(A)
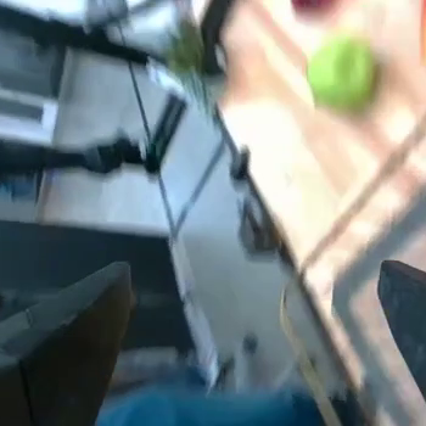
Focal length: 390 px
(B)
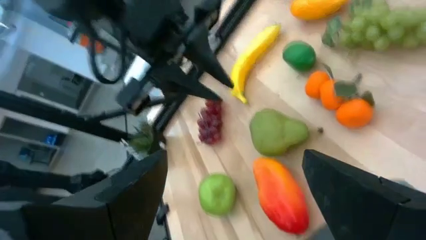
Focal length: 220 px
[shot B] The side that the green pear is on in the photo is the right.
